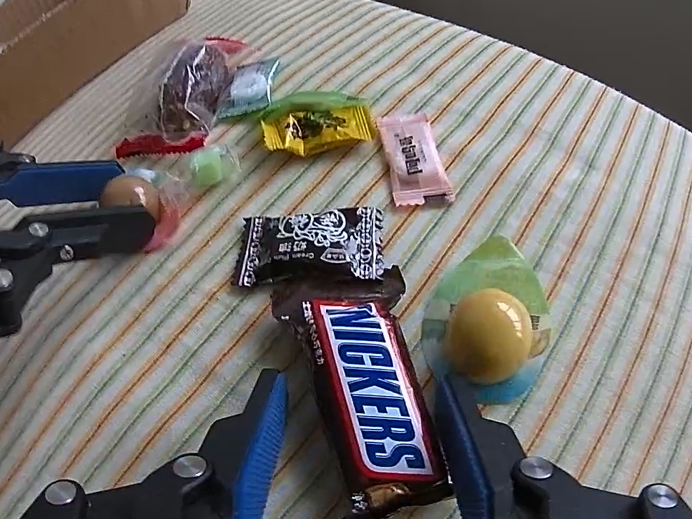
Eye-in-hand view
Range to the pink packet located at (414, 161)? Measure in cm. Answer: Approx. 16.3cm
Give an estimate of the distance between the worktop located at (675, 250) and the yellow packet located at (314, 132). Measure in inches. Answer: Approx. 6.0in
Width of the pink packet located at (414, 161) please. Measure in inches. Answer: Approx. 0.8in
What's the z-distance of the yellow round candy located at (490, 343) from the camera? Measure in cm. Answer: Approx. 11.6cm
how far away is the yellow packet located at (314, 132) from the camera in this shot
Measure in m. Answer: Approx. 0.171m
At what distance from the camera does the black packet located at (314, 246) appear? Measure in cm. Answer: Approx. 14.3cm
